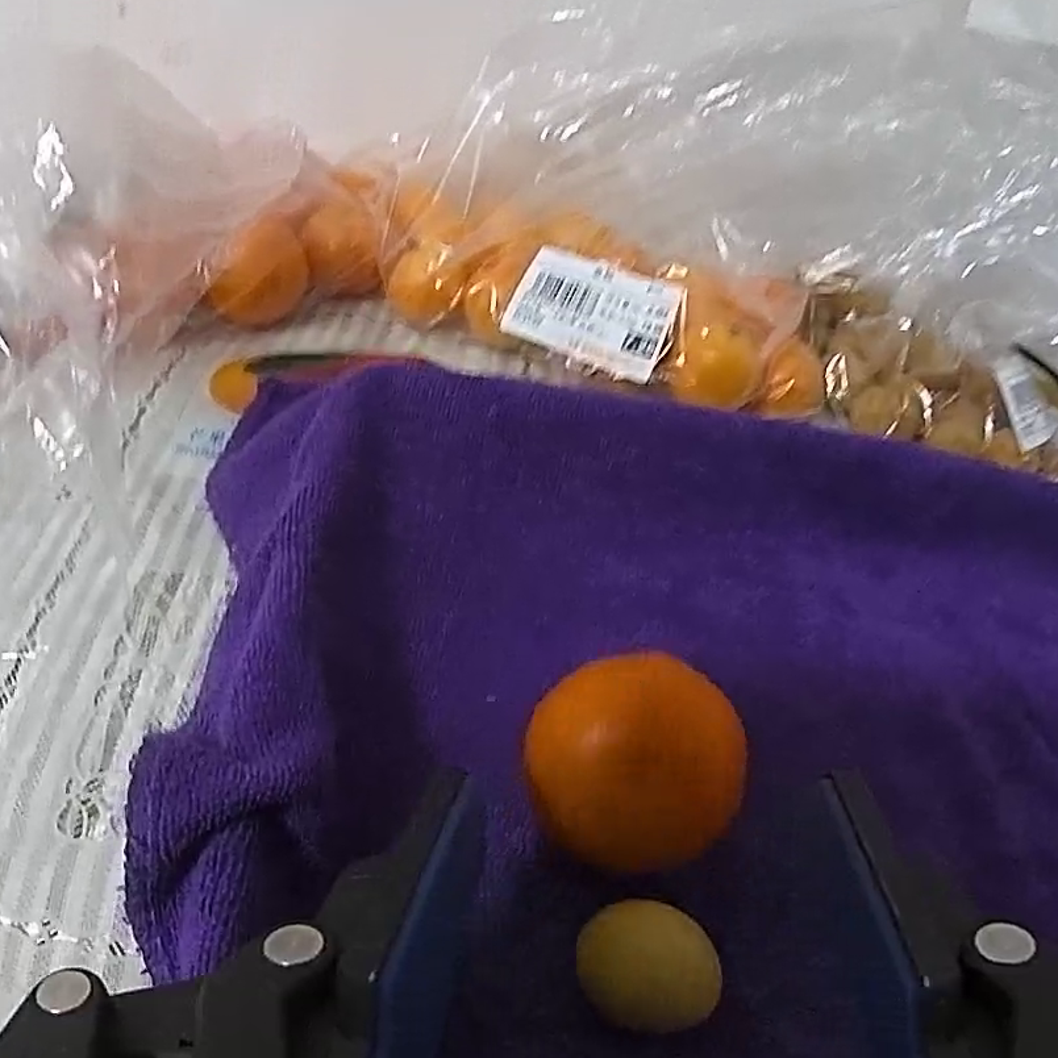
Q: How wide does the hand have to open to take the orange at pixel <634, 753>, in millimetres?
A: 39 millimetres.
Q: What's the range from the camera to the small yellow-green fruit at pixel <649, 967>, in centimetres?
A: 12.4 centimetres.
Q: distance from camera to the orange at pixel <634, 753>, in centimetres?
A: 12.9 centimetres.
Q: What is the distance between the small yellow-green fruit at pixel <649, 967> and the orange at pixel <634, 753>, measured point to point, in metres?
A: 0.037 metres.
